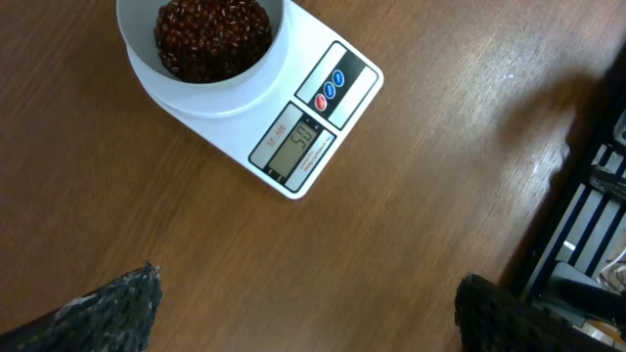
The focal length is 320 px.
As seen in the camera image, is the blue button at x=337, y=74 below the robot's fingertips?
no
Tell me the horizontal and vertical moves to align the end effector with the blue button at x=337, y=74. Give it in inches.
right: 0.9 in and up: 1.0 in
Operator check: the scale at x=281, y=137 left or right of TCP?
left
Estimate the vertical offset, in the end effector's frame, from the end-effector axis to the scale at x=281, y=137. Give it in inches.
down: 1.0 in
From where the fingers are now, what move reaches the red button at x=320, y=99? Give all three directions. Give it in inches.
right: 0.3 in, up: 0.2 in and forward: 9.1 in
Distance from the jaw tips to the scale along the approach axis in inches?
8.3 in
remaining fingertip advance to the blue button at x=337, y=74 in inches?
9.6 in
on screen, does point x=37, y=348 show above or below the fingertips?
below
